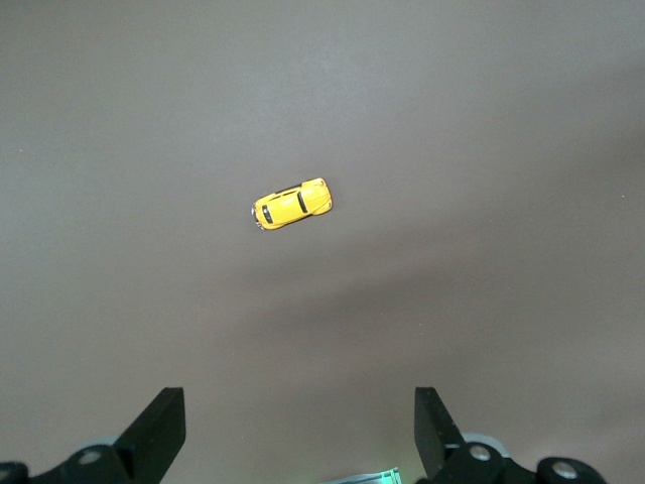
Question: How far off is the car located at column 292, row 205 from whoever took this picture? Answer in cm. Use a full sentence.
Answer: The camera is separated from the car located at column 292, row 205 by 51.9 centimetres.

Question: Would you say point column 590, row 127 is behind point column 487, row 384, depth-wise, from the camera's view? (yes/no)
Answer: No.

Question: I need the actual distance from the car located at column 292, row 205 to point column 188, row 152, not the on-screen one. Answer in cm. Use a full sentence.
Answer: Point column 188, row 152 lies at a distance from the car located at column 292, row 205 of about 16.1 centimetres.

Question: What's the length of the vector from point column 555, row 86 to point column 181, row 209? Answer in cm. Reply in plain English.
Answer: Straight-line distance, point column 555, row 86 to point column 181, row 209: 53.3 centimetres.

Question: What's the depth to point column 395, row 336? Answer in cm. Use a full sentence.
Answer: Measured from the camera, point column 395, row 336 is 59.7 centimetres away.

